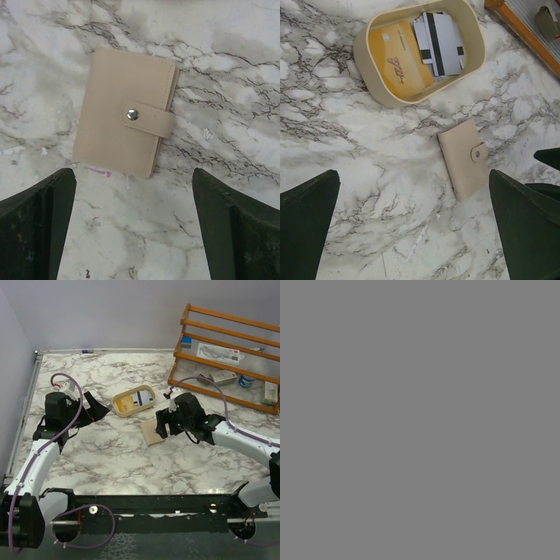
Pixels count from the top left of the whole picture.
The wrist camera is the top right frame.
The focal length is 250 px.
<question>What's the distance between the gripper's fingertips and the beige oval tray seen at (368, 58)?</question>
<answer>156 mm</answer>
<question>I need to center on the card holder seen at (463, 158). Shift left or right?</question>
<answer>right</answer>
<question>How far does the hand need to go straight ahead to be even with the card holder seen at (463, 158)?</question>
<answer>144 mm</answer>
